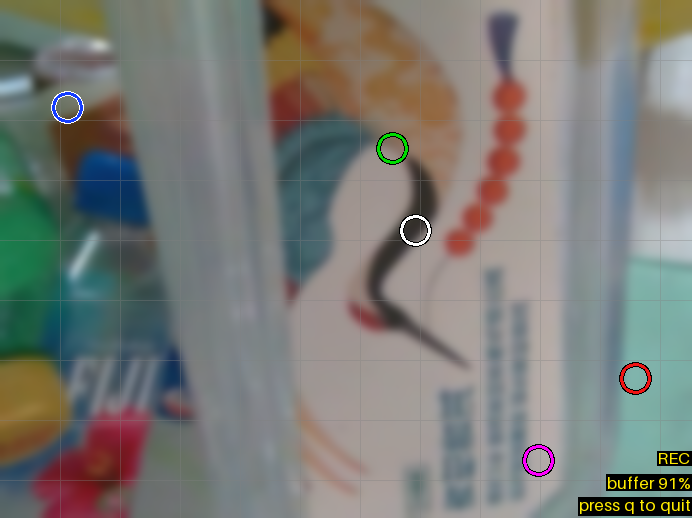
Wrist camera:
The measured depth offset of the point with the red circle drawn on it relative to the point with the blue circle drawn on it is 217 millimeters.
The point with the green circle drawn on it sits 60 millimeters from the camera.
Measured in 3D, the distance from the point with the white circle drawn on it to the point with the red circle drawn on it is 453 millimeters.
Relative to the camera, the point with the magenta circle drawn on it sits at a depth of 73 millimeters.
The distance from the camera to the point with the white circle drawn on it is 63 millimeters.
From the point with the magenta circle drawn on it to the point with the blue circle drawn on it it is 222 millimeters.
